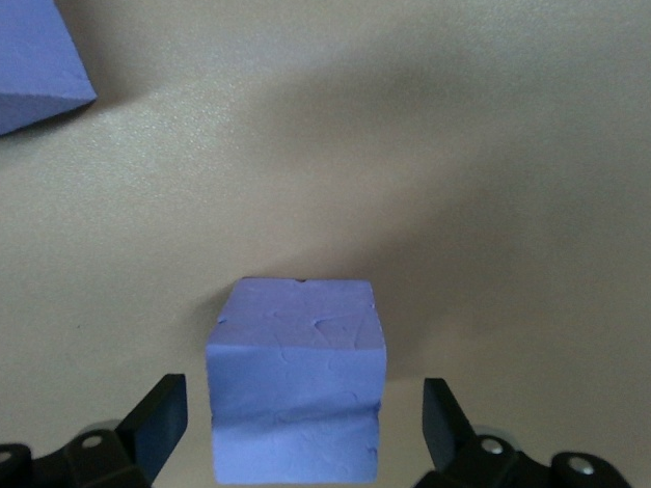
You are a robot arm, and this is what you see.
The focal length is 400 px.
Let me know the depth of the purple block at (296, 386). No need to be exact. Around 14cm.
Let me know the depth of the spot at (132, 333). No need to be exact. Around 19cm.
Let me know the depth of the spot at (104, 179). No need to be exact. Around 17cm.
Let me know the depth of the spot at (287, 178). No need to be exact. Around 17cm.
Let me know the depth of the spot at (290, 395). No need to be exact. Around 14cm.
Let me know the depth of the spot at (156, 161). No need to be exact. Around 17cm.
